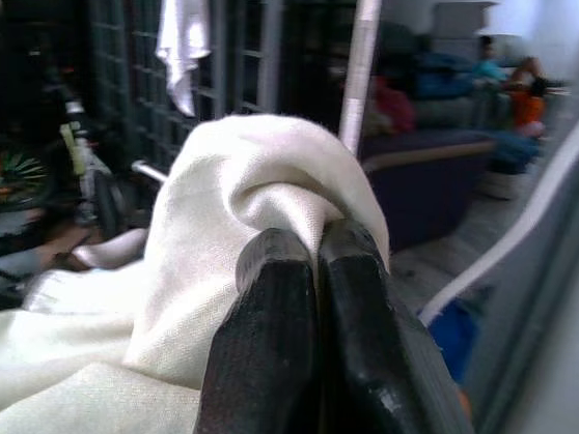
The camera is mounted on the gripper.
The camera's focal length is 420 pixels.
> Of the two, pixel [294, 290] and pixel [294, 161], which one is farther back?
Pixel [294, 161]
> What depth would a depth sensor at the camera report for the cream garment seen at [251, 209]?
0.097 m
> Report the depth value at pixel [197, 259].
0.108 m
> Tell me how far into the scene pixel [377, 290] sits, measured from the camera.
0.067 m
